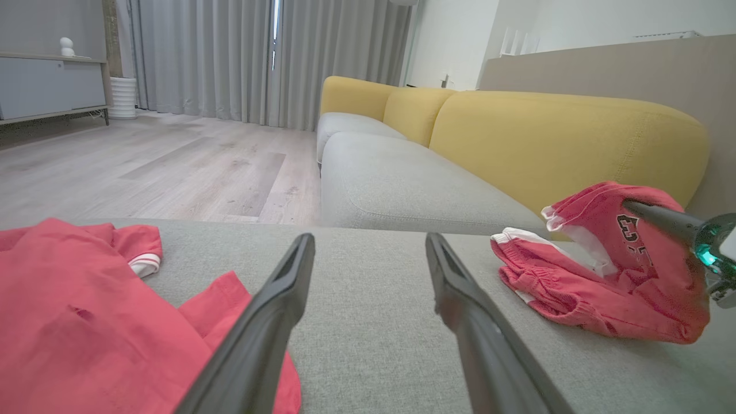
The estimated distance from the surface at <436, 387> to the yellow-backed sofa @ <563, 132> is 33.6 inches.
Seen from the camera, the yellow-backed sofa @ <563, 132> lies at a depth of 30.8 inches.
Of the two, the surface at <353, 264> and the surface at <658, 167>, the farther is the surface at <658, 167>.
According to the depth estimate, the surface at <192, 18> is 111.5 inches from the camera.
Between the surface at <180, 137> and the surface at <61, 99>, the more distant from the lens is the surface at <180, 137>.
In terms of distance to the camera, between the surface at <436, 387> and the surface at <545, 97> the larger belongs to the surface at <545, 97>.
